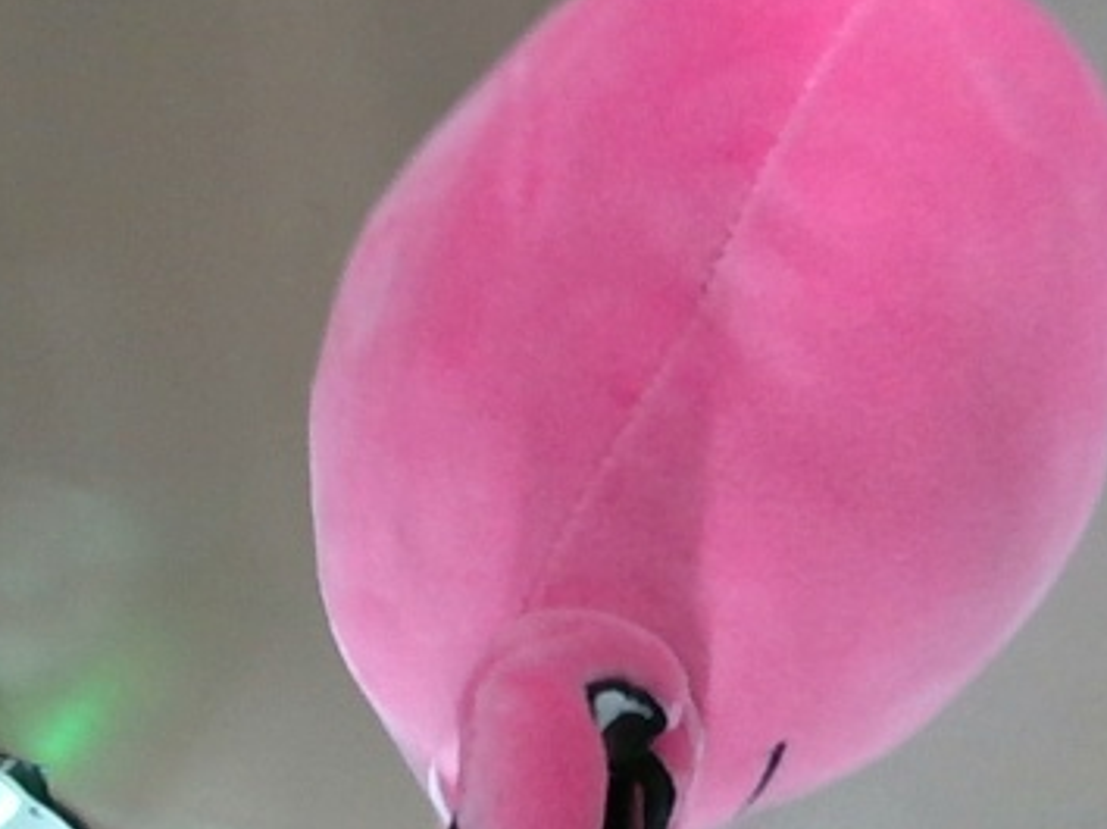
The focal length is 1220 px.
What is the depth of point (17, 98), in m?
0.609
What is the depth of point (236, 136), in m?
0.584
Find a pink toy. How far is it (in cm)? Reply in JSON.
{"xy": [723, 370], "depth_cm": 16.7}
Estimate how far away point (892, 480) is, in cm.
17.8
